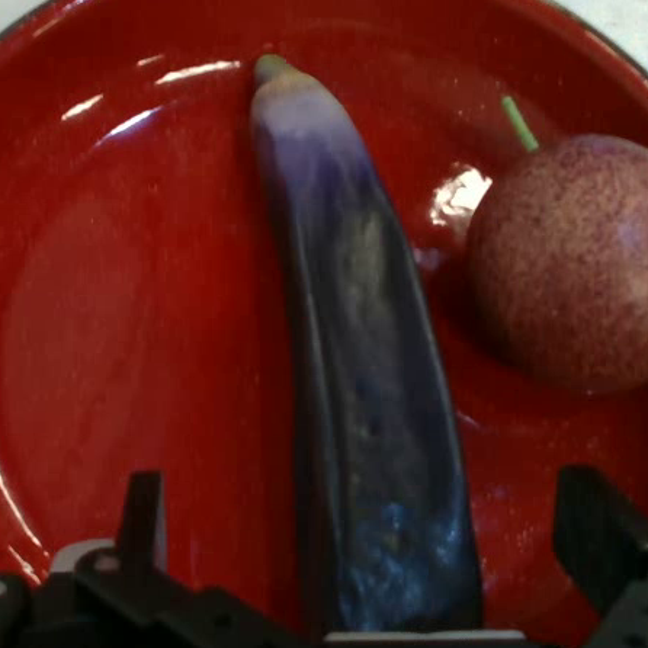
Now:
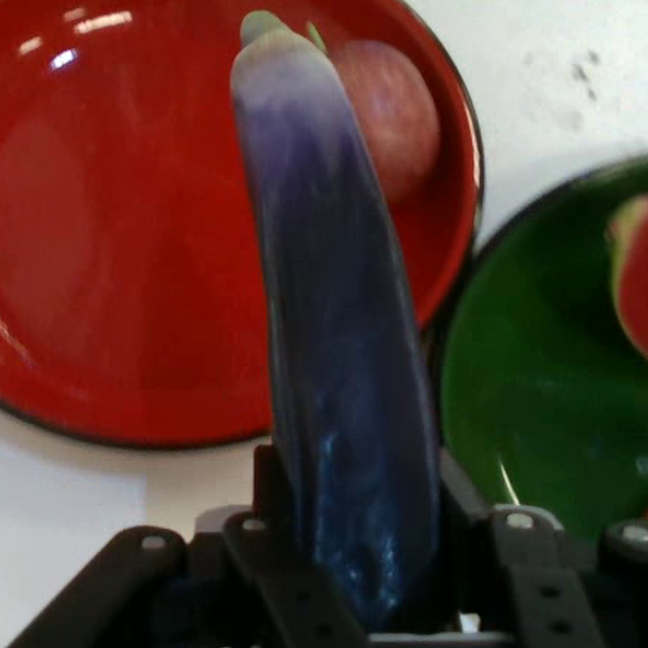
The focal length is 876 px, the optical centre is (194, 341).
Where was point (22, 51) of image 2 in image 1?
[71, 113]
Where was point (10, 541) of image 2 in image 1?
out of view
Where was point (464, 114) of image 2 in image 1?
out of view
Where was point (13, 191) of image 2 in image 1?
[48, 318]
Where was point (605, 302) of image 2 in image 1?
out of view
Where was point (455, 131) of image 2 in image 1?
out of view
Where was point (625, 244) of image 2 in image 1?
out of view
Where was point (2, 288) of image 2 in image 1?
[24, 472]
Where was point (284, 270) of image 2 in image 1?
moved
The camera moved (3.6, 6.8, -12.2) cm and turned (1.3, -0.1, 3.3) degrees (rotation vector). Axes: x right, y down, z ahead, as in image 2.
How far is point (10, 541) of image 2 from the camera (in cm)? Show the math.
Same point in image 1: out of view, so can't triangulate
Estimated depth ≈ 34.0 cm
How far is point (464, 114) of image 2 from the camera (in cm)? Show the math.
Same point in image 1: out of view, so can't triangulate
Estimated depth ≈ 35.0 cm
